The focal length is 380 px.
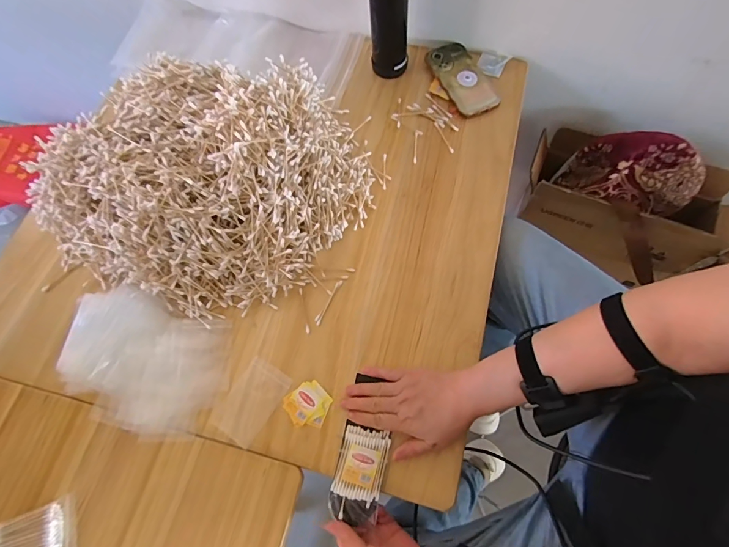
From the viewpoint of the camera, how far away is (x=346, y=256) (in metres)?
0.587

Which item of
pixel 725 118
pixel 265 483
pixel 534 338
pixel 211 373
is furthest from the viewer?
pixel 725 118

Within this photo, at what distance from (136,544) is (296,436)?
0.217 meters

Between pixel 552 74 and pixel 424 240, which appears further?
pixel 552 74

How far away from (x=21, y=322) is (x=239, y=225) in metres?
0.349

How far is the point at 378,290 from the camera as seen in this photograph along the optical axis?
1.835 feet

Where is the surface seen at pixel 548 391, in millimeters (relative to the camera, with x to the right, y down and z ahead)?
(194, 125, 388)

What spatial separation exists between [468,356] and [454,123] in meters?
0.404

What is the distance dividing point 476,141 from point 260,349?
48.7cm

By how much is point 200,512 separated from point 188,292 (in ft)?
0.945

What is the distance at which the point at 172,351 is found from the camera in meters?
0.524

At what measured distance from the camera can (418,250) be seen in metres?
0.582

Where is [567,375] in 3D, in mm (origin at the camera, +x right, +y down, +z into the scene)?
(207, 105, 375)

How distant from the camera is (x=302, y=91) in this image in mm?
571

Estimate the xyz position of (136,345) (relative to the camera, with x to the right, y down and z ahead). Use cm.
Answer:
(-31.2, 10.0, 52.6)

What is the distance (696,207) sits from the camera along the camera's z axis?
799 millimetres

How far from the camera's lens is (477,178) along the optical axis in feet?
2.044

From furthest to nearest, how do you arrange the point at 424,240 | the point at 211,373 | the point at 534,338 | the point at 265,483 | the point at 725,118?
the point at 725,118, the point at 424,240, the point at 211,373, the point at 265,483, the point at 534,338

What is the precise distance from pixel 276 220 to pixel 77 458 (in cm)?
40.4

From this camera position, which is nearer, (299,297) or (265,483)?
(265,483)

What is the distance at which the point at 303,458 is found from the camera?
0.480 m

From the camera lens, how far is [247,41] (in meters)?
0.720

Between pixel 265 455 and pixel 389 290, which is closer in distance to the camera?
pixel 265 455
